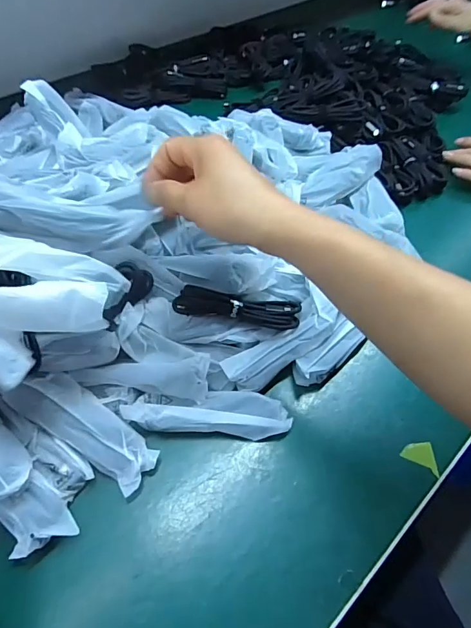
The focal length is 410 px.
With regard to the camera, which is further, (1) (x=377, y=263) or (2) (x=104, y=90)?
(2) (x=104, y=90)

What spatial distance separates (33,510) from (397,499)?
0.28 metres

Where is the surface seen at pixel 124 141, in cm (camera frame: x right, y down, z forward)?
(-12.8, -19.9, 47.0)

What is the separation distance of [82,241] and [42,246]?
0.06 metres

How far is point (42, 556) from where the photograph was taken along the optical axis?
298 mm

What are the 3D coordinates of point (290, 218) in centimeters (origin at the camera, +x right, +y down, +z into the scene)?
(3.5, -6.1, 25.8)

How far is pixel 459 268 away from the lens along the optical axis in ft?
2.06

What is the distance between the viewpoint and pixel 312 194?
1.582 ft

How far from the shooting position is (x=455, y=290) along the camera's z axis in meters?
0.23

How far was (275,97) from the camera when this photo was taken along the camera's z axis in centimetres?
64.3

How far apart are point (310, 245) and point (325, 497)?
8.11 inches

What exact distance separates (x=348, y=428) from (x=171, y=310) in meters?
0.19

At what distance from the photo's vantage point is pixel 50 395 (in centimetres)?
32.3

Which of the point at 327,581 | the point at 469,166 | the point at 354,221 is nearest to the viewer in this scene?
the point at 327,581

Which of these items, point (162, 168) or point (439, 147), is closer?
point (162, 168)

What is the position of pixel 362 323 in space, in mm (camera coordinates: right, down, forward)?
(84, 6, 270)

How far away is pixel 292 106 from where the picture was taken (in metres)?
0.62

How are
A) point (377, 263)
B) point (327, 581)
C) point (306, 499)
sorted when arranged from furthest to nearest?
point (306, 499), point (327, 581), point (377, 263)

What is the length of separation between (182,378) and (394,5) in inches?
42.52

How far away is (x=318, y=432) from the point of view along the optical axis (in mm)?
360

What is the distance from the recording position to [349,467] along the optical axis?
1.144ft

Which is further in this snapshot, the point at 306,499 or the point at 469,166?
the point at 469,166
